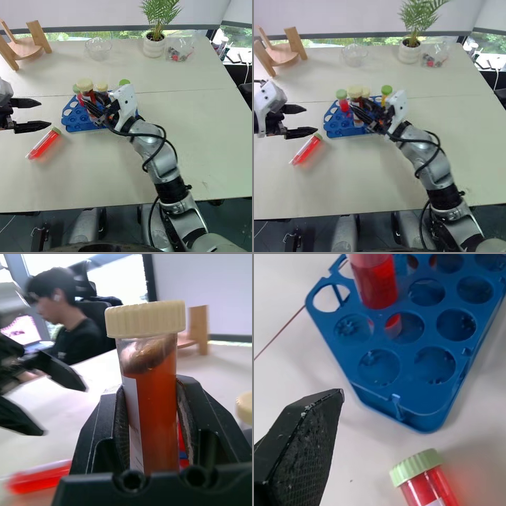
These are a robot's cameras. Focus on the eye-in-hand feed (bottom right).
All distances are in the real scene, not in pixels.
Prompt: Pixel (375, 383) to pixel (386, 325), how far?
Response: Close to 44 mm.

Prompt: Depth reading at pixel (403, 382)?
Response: I'd say 175 mm.

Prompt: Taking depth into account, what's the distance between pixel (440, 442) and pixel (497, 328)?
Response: They're about 112 mm apart.

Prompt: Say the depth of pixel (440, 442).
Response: I'd estimate 201 mm.

